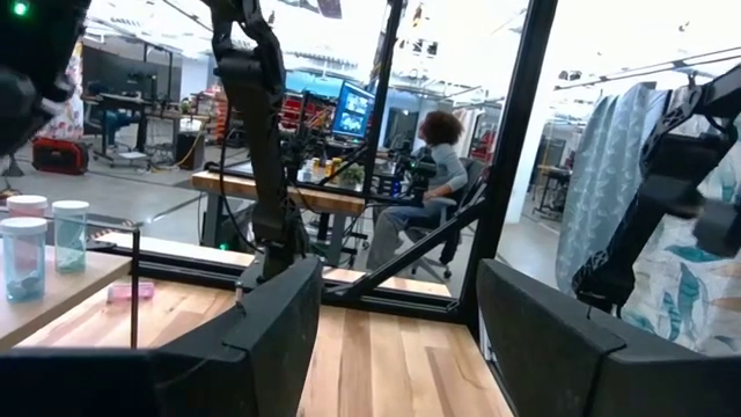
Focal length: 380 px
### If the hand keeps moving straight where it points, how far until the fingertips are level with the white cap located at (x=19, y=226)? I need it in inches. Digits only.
6.3

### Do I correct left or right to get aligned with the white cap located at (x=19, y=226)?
left

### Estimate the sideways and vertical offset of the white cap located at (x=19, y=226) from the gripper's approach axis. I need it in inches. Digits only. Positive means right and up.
-10.9, -2.0

